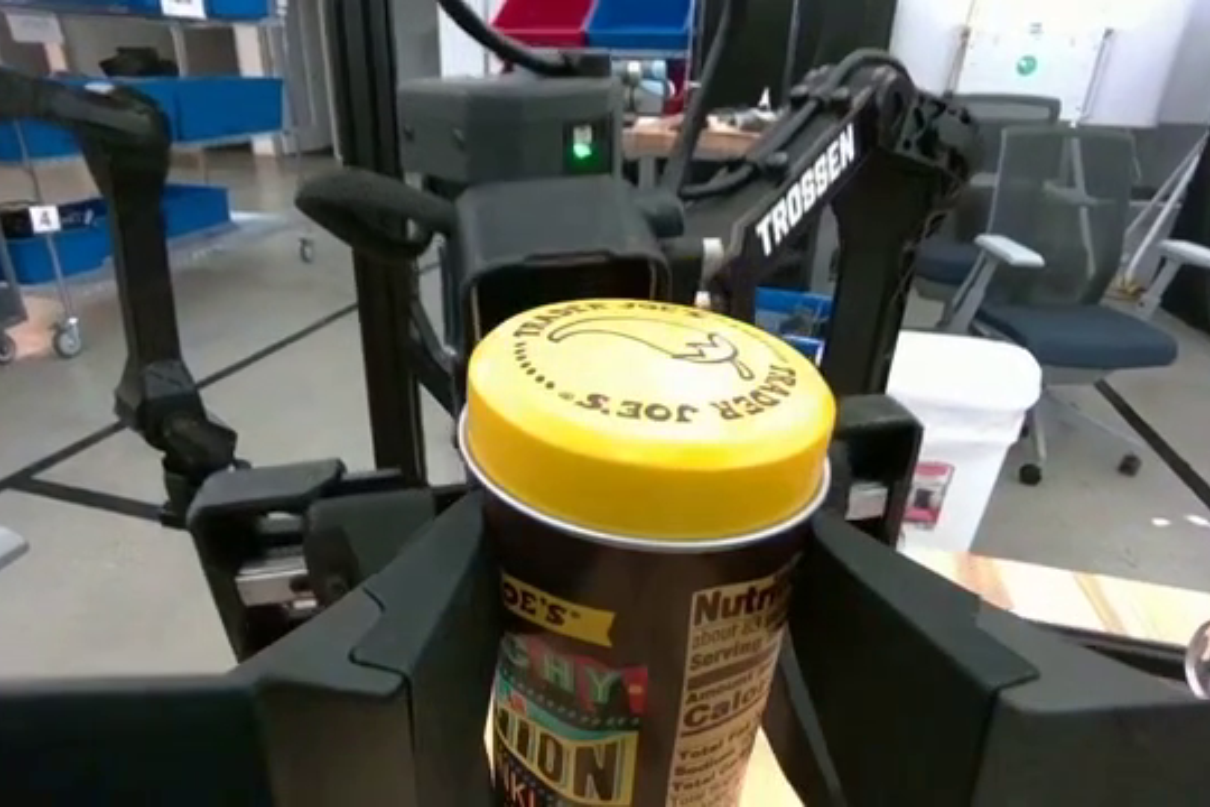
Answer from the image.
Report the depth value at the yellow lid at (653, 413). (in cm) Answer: About 8 cm.
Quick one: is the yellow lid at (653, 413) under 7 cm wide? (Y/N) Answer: Y
